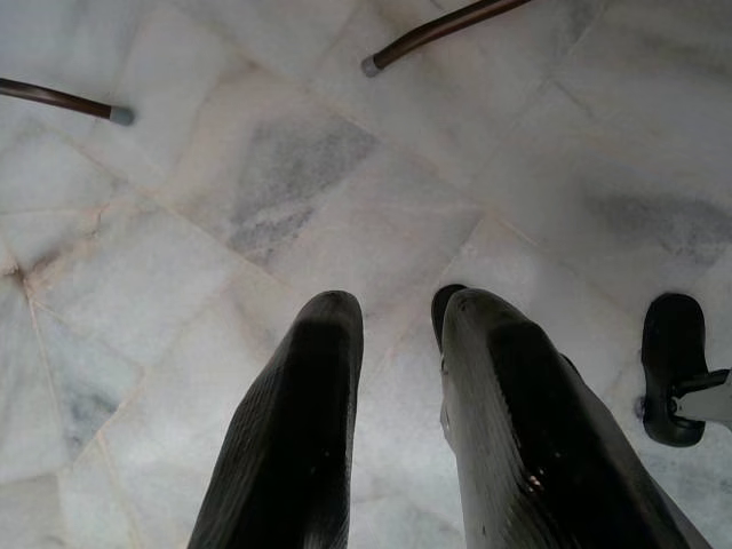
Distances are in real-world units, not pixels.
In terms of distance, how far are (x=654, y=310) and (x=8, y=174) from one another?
98.7cm

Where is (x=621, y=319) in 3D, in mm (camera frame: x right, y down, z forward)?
(337, 62, 619)

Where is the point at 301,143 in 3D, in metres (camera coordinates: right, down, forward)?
(-0.100, -0.189, 0.676)

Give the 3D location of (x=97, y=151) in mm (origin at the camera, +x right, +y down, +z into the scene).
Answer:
(-424, -190, 719)

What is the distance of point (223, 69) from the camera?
2.278 feet

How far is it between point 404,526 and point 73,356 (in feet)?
1.837

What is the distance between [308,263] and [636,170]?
1.538 ft

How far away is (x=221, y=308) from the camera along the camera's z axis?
68.7cm

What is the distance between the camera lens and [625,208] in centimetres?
62.4

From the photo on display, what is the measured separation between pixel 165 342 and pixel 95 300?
13.2cm

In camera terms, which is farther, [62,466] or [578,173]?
[62,466]

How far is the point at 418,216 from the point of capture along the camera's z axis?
0.654 metres

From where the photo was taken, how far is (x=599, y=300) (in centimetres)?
62.3

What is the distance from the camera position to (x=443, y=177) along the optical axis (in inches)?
25.65

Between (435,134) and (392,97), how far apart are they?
0.081 metres

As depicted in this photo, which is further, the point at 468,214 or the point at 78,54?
the point at 78,54

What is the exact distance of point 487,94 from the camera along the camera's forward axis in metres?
0.650

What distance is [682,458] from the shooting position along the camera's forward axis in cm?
60.8

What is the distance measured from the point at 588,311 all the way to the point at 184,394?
0.590 m

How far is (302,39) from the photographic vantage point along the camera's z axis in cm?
68.1
